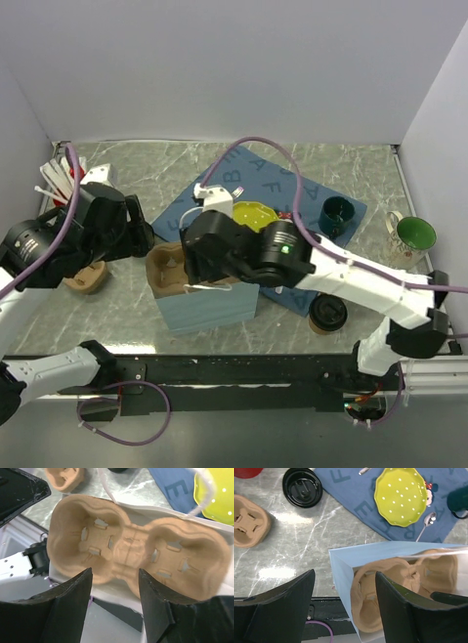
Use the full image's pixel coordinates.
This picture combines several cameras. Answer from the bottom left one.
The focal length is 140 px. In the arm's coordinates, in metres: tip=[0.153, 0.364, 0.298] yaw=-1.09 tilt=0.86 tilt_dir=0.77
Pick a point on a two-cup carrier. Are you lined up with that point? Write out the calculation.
Two-cup carrier: pixel (135, 544)
Spot straight below the gripper: (123, 568)
Gap right in the picture ≈ 0.015 m
Gap up in the picture ≈ 0.029 m
Picture right, in the arm's axes = (cos(yaw), sin(yaw)) = (cos(-1.09), sin(-1.09)) = (0.462, -0.887)
Picture up, in the arm's axes = (-sin(yaw), cos(yaw)) = (0.887, 0.462)
Move = gap right × picture right + gap up × picture up = 0.015 × (0.462, -0.887) + 0.029 × (0.887, 0.462) = (0.033, 0.000) m
New position = tip + move = (0.153, 0.364) + (0.033, 0.000) = (0.186, 0.364) m
Distance to move = √(0.033² + 0.000²) = 0.033 m
Lined up (within 0.02 m)? 0.033 ≥ 0.02, so no
